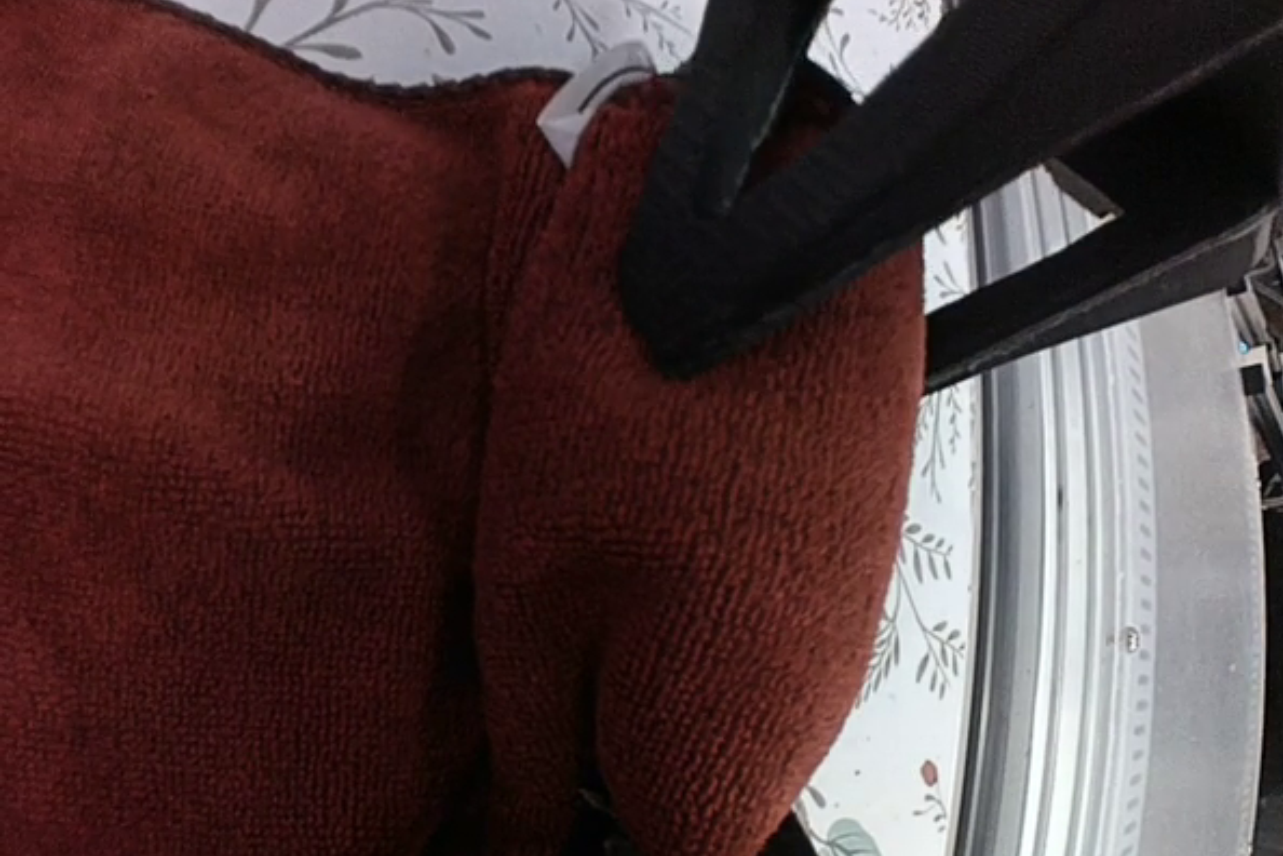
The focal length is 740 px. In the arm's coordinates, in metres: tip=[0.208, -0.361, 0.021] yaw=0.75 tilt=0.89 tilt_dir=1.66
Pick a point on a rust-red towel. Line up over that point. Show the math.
Rust-red towel: at (376, 550)
Spot straight below the gripper: (687, 802)
Gap right in the picture ≈ -0.041 m
Gap up in the picture ≈ 0.034 m
Picture right, in the arm's axes = (cos(yaw), sin(yaw)) = (cos(0.75), sin(0.75)) = (0.732, 0.682)
Picture up, in the arm's axes = (-sin(yaw), cos(yaw)) = (-0.682, 0.732)
Move = gap right * picture right + gap up * picture up = -0.041 * (0.732, 0.682) + 0.034 * (-0.682, 0.732) = (-0.053, -0.003) m
Goal = tip + move = (0.208, -0.361) + (-0.053, -0.003) = (0.155, -0.364) m
Distance to move = sqrt((-0.053)^2 + (-0.003)^2) = 0.053 m
Already lined up (within 0.02 m)? 0.053 >= 0.02, so no
